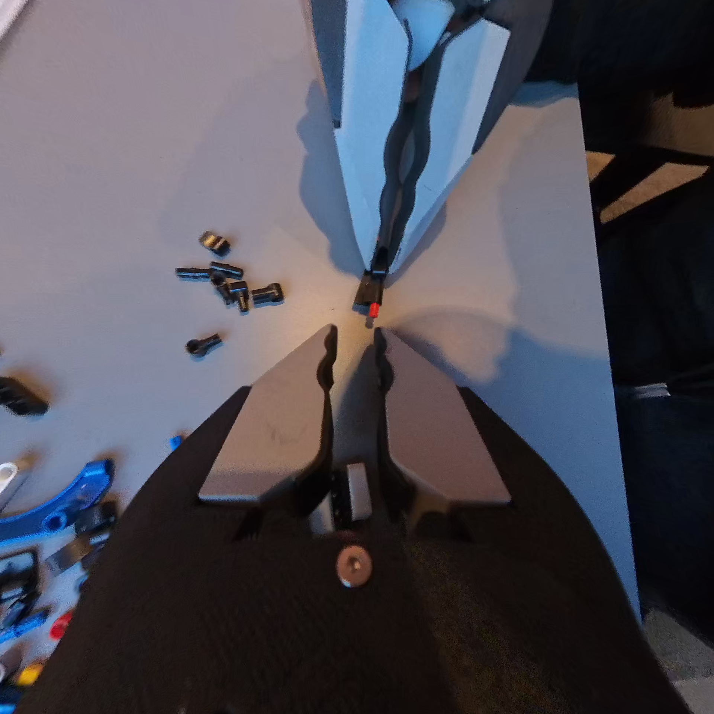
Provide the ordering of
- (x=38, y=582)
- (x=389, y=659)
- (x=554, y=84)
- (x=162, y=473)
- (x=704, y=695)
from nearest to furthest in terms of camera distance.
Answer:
1. (x=389, y=659)
2. (x=162, y=473)
3. (x=38, y=582)
4. (x=554, y=84)
5. (x=704, y=695)

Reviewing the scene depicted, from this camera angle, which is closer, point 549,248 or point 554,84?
point 549,248

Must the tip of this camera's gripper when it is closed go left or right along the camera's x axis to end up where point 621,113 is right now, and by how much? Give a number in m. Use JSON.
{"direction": "right", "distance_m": 0.250}

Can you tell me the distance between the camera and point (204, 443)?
0.249 ft

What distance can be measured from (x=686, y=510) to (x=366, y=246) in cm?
24.7

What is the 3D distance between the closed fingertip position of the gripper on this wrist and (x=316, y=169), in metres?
0.108

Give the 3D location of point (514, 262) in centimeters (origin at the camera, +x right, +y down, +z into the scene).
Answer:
(10.4, -6.3, 19.8)

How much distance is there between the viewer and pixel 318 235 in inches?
6.91

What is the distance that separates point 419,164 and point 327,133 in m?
0.088

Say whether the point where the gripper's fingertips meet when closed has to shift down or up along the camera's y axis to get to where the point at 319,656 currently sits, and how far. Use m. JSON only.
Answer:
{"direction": "down", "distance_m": 0.056}

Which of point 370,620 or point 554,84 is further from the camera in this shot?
point 554,84

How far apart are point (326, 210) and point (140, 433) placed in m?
0.153

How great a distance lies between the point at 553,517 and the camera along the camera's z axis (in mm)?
61

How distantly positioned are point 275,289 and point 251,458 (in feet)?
0.344

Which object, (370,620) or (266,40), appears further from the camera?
(266,40)

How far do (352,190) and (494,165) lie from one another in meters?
0.133

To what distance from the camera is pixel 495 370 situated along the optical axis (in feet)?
0.588

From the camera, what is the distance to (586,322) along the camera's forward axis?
198 mm

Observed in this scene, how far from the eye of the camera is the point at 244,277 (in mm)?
162

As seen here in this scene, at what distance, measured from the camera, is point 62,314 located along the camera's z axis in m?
0.142

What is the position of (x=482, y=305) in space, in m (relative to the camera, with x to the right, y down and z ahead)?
(0.078, -0.032, 0.187)

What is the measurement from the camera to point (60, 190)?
0.153 m

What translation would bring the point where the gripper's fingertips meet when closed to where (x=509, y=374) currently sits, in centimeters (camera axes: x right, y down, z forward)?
(9.2, 2.6, 2.8)

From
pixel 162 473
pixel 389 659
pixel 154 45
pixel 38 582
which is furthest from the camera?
pixel 154 45

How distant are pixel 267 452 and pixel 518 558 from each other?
56 millimetres

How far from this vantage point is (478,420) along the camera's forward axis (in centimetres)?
8.3

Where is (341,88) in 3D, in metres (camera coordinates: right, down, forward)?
(-0.006, -0.108, 0.120)
